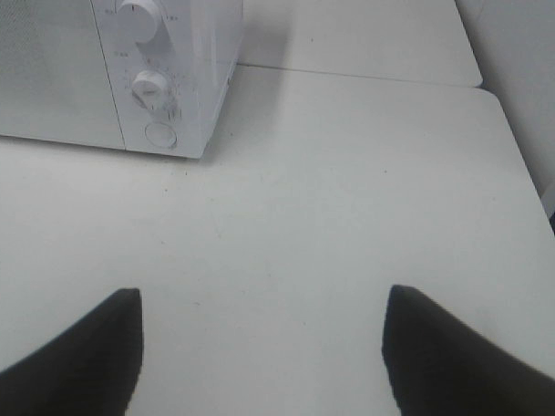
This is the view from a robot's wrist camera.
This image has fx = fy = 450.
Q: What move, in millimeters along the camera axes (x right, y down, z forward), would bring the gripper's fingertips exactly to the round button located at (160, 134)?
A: (-117, -107, 400)
